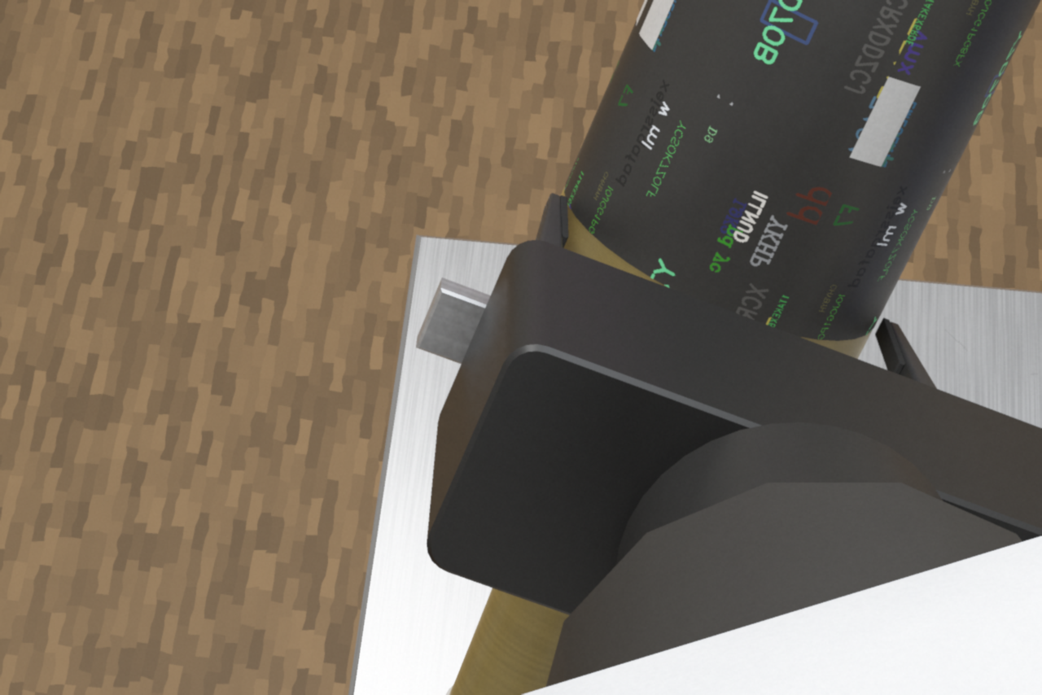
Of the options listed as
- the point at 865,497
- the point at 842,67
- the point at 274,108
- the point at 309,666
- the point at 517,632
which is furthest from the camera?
the point at 274,108

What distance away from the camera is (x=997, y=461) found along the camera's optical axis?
38.0 cm

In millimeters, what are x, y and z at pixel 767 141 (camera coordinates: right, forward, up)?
(50, 443, 42)

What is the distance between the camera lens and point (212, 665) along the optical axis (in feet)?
4.930

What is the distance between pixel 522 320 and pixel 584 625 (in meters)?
0.068

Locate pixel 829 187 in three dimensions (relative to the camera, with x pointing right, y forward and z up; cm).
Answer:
(6.3, 44.6, 3.3)

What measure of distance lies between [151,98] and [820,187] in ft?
4.440

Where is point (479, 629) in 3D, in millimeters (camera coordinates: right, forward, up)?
(-10, 530, -68)

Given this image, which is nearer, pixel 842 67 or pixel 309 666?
pixel 842 67

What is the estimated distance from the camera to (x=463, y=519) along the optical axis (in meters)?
0.360

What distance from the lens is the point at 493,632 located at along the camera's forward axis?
52.4cm

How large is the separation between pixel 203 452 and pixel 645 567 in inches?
51.52

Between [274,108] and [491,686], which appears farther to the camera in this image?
[274,108]

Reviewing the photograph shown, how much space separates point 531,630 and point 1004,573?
0.886 ft

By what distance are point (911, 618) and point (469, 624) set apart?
1.390 ft

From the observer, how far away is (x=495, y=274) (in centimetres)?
72.6

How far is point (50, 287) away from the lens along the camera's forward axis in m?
1.653

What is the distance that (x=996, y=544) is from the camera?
0.300 meters

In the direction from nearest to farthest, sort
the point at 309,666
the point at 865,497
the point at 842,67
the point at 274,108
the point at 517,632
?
1. the point at 865,497
2. the point at 842,67
3. the point at 517,632
4. the point at 309,666
5. the point at 274,108

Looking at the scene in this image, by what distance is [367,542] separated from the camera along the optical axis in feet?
5.086

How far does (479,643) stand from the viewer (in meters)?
0.528

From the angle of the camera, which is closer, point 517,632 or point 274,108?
point 517,632
